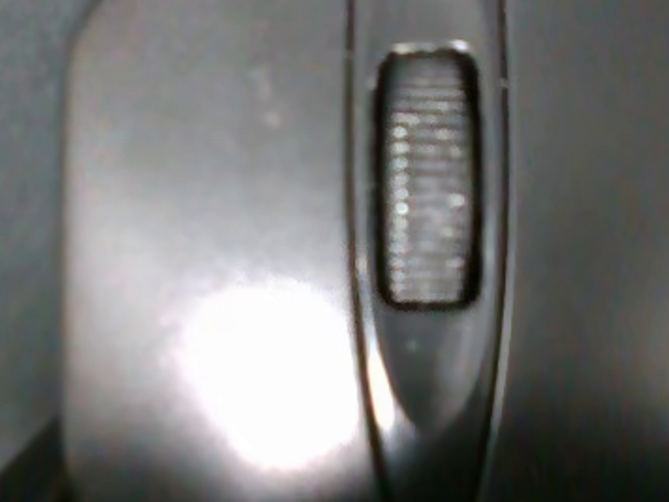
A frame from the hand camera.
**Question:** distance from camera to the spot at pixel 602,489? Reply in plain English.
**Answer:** The spot at pixel 602,489 is at a depth of 0.093 m.

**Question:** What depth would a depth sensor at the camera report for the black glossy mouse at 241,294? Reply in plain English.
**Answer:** In this image, the depth of the black glossy mouse at 241,294 is roughly 0.091 m.

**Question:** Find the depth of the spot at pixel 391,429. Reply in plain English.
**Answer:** The spot at pixel 391,429 appears at a camera distance of 0.091 m.

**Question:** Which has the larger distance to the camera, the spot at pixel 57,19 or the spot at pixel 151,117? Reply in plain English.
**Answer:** When the spot at pixel 57,19 and the spot at pixel 151,117 are compared by camera distance, the farther is the spot at pixel 57,19.

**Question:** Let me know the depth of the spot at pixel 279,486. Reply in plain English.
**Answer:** The z-distance from the camera to the spot at pixel 279,486 is 0.092 m.

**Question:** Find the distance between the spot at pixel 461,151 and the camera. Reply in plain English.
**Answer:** Seen from the camera, the spot at pixel 461,151 lies at a depth of 0.091 m.

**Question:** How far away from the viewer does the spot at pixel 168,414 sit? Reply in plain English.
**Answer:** The camera's distance to the spot at pixel 168,414 comes out to 0.092 m.

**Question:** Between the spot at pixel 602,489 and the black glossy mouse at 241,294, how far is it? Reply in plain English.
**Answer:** The real-world distance between the black glossy mouse at 241,294 and the spot at pixel 602,489 is approximately 0.033 m.

